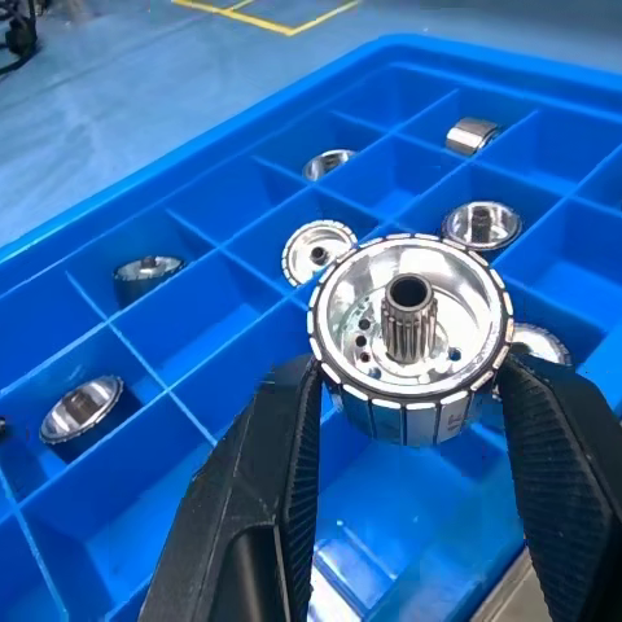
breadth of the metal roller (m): 0.04
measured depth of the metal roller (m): 0.10
